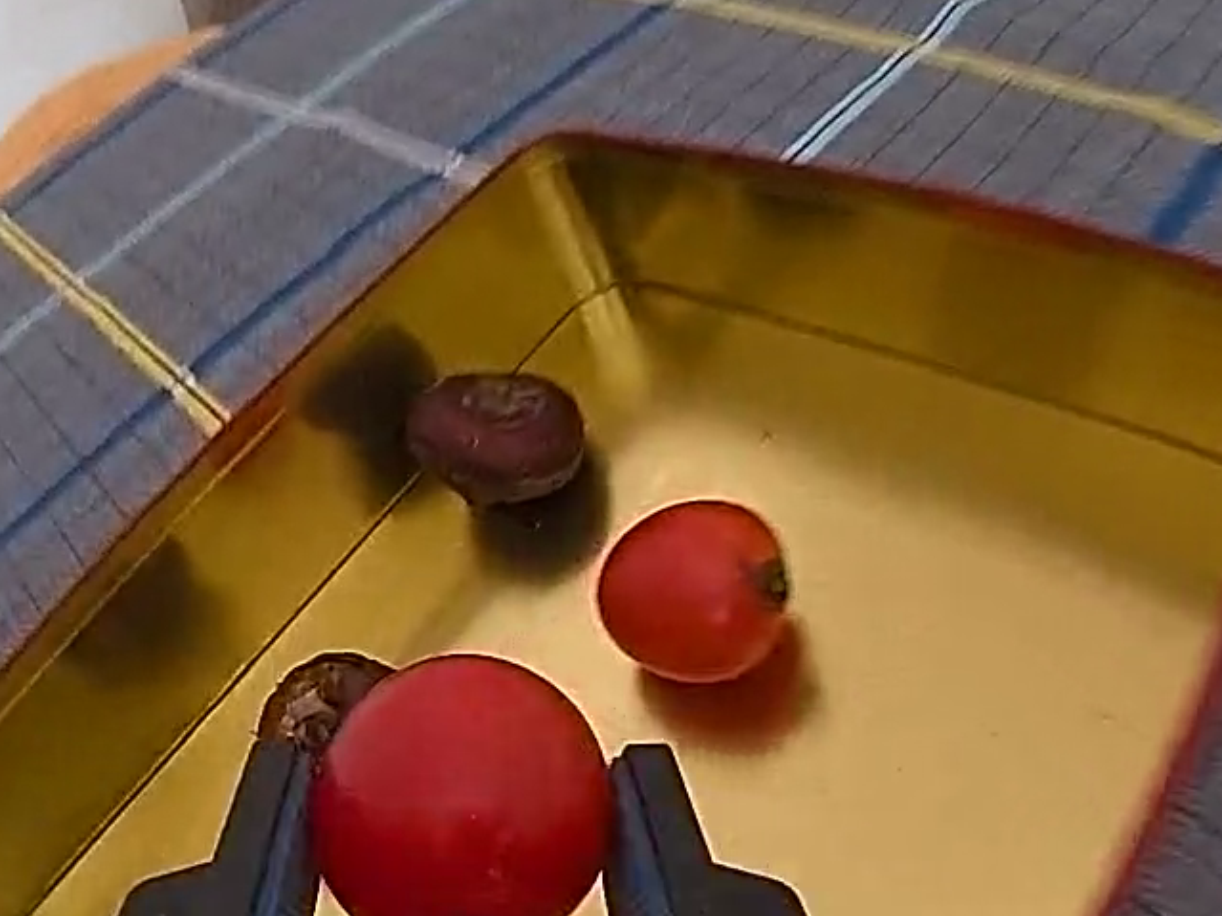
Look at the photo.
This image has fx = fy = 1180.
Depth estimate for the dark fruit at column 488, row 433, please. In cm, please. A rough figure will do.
23 cm
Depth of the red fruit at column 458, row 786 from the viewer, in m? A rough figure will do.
0.10 m
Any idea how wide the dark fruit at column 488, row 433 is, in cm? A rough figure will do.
4 cm
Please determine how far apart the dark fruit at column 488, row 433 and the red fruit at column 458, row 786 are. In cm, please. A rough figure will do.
14 cm
